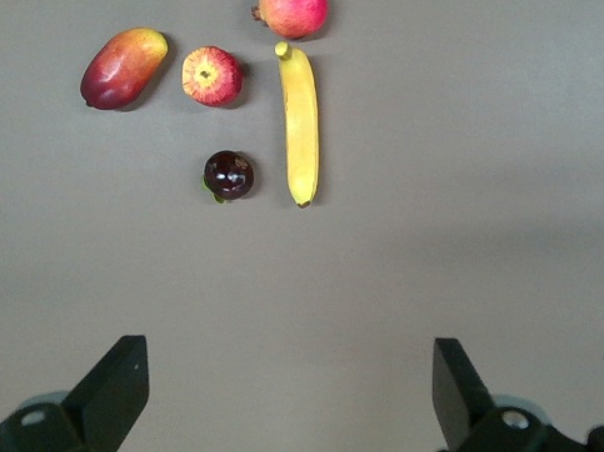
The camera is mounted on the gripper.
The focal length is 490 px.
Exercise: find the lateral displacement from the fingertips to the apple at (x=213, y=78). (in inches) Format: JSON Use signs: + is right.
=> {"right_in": -4.4}
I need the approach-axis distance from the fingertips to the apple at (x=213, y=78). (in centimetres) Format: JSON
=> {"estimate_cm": 40.1}
